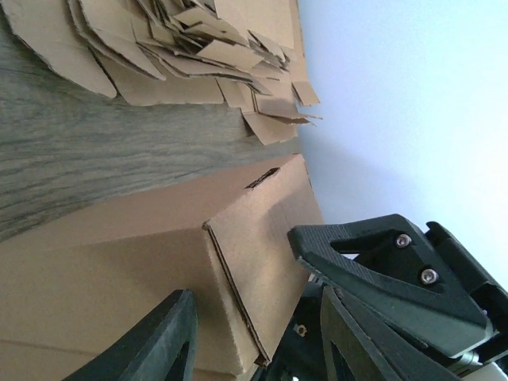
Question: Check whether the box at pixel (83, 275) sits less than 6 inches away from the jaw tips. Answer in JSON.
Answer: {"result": true}

